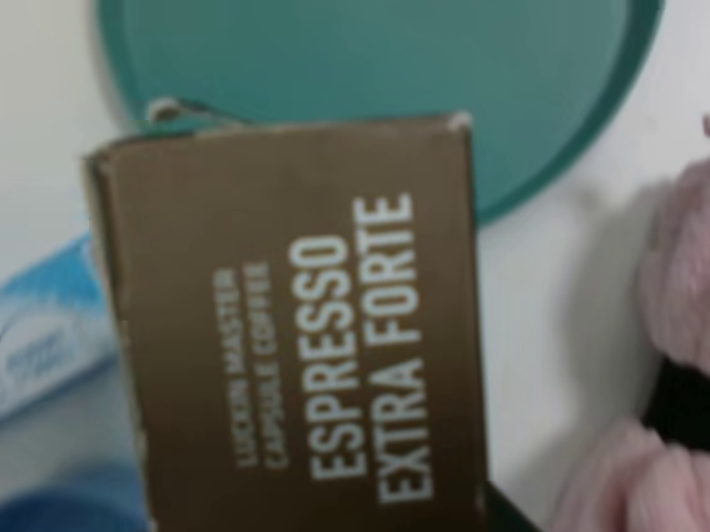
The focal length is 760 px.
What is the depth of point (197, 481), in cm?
7.7
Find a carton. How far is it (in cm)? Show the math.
Position in the image: (298, 363)
Edge pixels: (131, 374), (478, 357)
Size in the image = sqrt((478 - 131)**2 + (374 - 357)**2) = 347 px
Actual size ~ 3.4 cm
Depth = focal length * actual size / size in the image = 760 * 3.4 / 347 = 7.4 cm
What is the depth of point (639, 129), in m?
0.306
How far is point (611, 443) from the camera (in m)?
0.291
